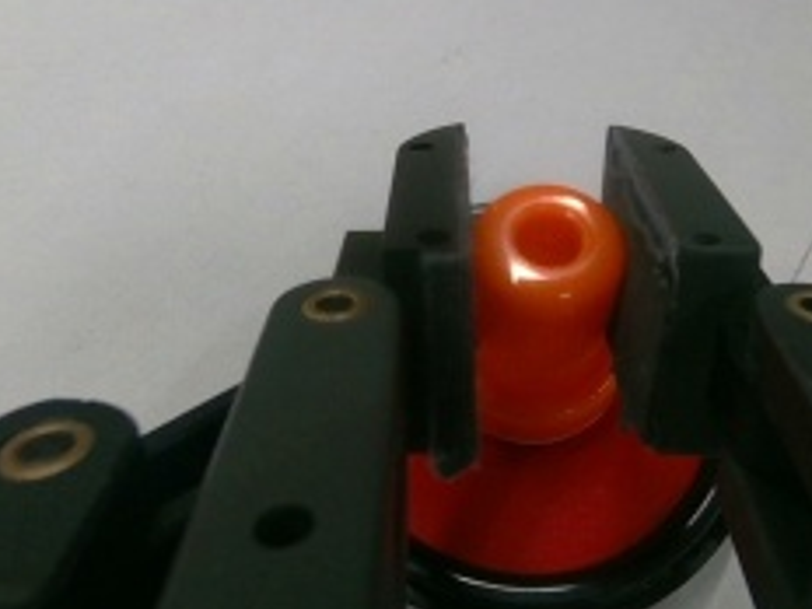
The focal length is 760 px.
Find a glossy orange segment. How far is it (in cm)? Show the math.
Location: (547, 236)
Edge pixels: (549, 187), (549, 442)
Size in the image = 442 - 187 = 255 px
Real size ≈ 3.2 cm
Distance = focal length · real size / size in the image = 760 · 3.2 / 255 = 9.5 cm
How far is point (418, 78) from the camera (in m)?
0.165
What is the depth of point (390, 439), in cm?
5.7
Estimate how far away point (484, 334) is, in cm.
9.3
